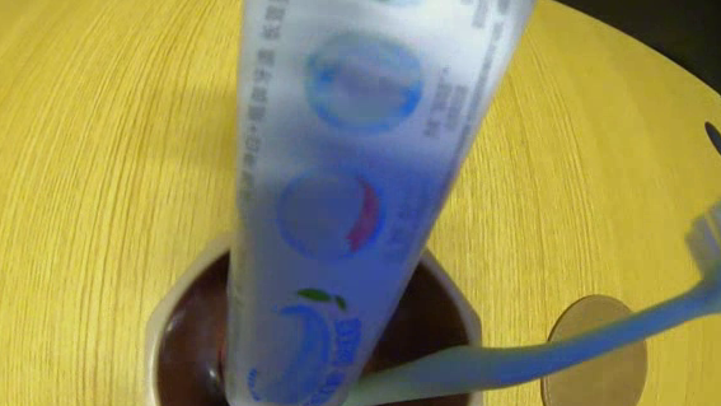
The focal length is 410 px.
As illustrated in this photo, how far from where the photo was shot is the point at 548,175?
0.917 ft

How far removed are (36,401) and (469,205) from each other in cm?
28.7

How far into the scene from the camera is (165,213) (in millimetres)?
203

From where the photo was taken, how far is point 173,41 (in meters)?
0.259

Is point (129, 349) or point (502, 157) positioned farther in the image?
point (502, 157)

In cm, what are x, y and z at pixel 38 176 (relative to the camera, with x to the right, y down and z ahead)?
(-19.4, -3.3, 19.6)

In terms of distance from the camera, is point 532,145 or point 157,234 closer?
point 157,234

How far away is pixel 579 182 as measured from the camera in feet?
0.937

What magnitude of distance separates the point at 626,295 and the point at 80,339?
1.199 feet

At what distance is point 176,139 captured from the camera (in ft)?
0.737

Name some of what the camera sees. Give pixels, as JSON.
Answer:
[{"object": "toothpaste", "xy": [369, 150]}, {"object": "cup", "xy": [165, 392]}]

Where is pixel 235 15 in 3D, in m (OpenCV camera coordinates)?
(-0.089, -0.174, 0.282)

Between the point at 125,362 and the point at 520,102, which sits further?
the point at 520,102

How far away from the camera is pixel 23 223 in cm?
18.2

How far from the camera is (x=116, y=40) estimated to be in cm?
25.1

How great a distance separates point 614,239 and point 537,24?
0.859ft

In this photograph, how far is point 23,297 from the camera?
0.164 meters

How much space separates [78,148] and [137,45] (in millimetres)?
106
